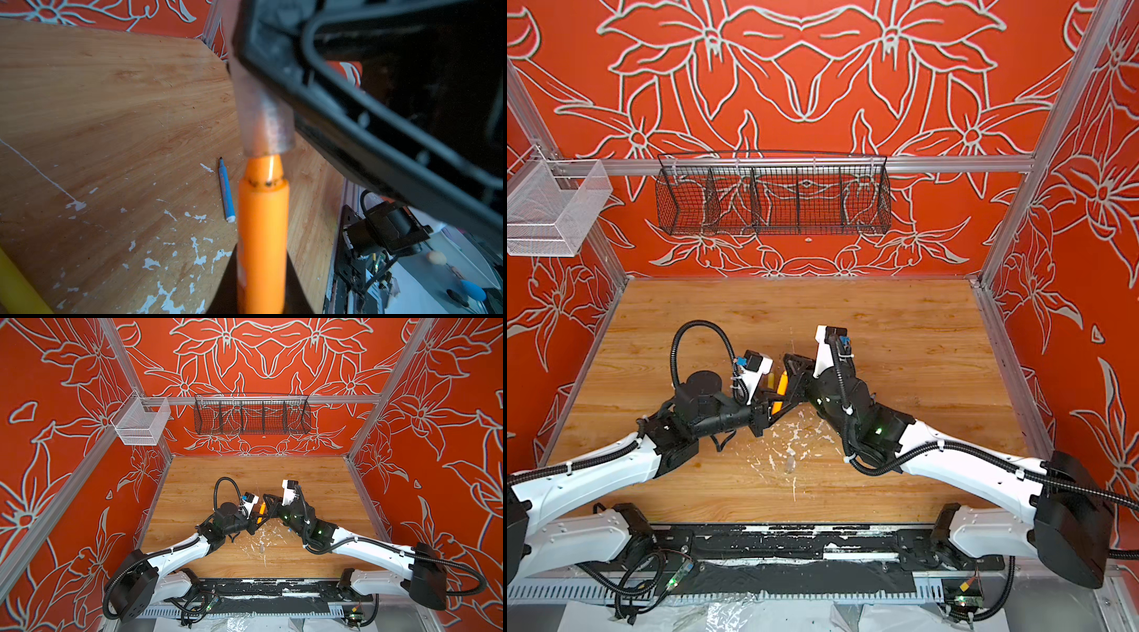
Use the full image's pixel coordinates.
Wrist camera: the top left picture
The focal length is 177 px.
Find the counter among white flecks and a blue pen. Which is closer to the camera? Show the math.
Counter among white flecks: at (198, 255), depth ~ 24.1 cm
Blue pen: at (226, 190), depth ~ 31.2 cm
Depths: 24.1 < 31.2
Answer: counter among white flecks
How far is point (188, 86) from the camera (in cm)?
45.7
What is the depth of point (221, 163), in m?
0.347
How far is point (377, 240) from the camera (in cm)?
35.3
